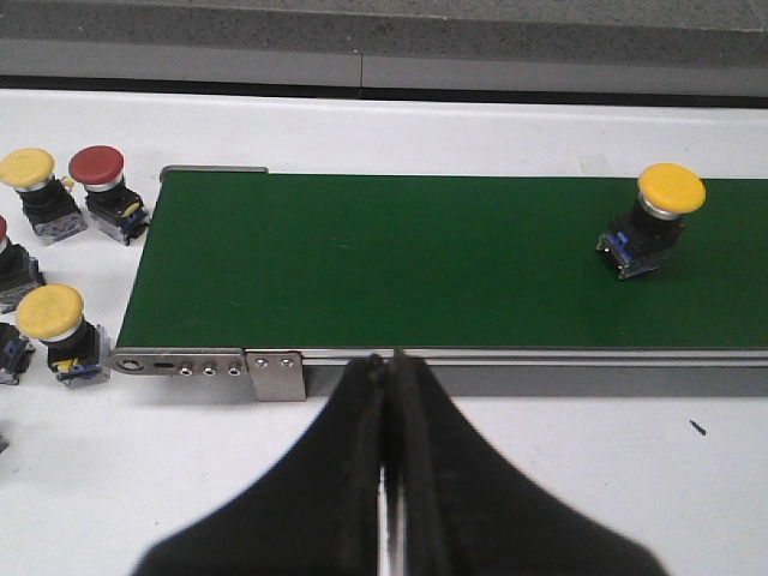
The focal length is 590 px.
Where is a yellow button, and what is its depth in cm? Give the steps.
Position in the image: (670, 186)
Edges: (639, 188), (703, 188)
Size in pixels = 703 − 639 = 64 px
True size ≈ 3.7 cm
Distance from the camera = focal length × true size ÷ size in pixels = 590 × 3.7 ÷ 64 = 34.1 cm
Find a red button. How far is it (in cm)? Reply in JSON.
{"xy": [97, 165], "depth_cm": 42.9}
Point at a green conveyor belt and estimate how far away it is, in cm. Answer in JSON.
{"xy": [259, 261], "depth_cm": 39.3}
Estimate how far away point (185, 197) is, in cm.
42.2
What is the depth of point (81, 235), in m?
0.482
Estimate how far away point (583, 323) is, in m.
0.375
